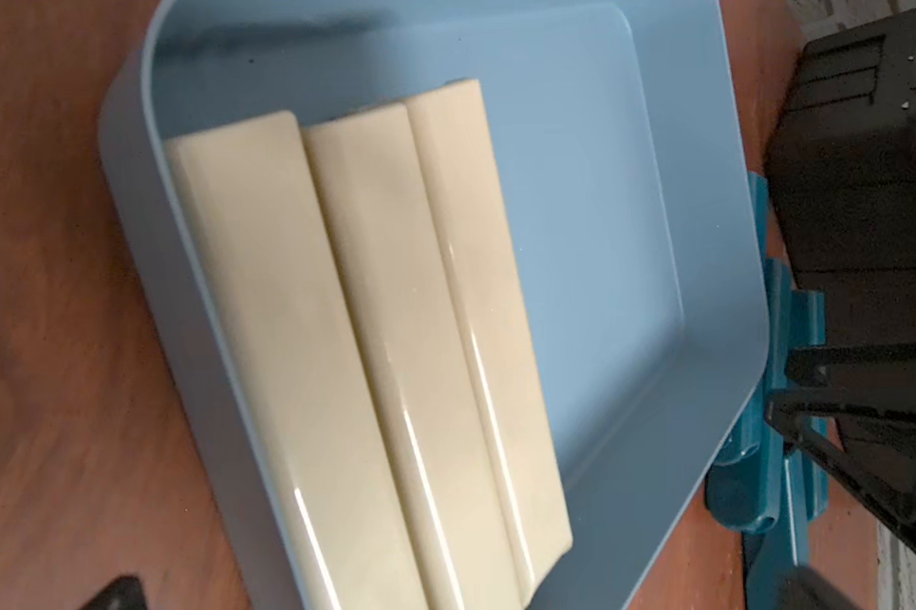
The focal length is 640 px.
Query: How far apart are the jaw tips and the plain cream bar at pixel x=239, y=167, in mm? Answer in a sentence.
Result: The plain cream bar at pixel x=239, y=167 sits 75 mm from the gripper's fingertips.
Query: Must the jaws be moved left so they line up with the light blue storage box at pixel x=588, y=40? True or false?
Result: False
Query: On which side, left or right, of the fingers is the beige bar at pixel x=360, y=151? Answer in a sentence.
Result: The beige bar at pixel x=360, y=151 is positioned to the gripper's left.
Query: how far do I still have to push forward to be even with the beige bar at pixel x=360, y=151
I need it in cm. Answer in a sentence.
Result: In the gripper's forward direction, the gap from the tips to the beige bar at pixel x=360, y=151 measures 6.6 cm.
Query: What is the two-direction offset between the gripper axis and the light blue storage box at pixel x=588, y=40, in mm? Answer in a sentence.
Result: Aligning the claw with the light blue storage box at pixel x=588, y=40 in gripper coordinates takes 51 mm to the right and 28 mm up.
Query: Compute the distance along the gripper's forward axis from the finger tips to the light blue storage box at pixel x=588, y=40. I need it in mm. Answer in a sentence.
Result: Moving straight along its axis, the tool tip reaches the level of the light blue storage box at pixel x=588, y=40 after 221 mm.
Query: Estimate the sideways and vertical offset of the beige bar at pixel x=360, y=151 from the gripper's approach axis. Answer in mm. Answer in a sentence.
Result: The alignment correction needed for the beige bar at pixel x=360, y=151 in the end effector's frame is 24 mm to the left and 39 mm up.
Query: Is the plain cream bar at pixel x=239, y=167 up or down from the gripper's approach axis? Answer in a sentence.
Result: For pointing at the plain cream bar at pixel x=239, y=167, the required vertical shift in gripper coordinates is up.
